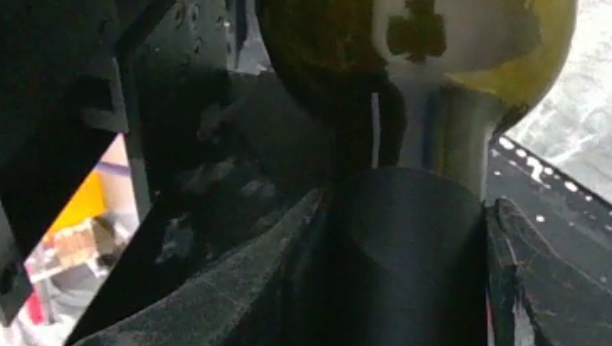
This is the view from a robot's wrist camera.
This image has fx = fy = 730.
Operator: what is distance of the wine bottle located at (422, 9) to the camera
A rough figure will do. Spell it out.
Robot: thirteen centimetres
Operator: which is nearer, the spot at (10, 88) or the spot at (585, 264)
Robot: the spot at (10, 88)
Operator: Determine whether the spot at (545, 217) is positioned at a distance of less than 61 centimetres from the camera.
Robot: yes
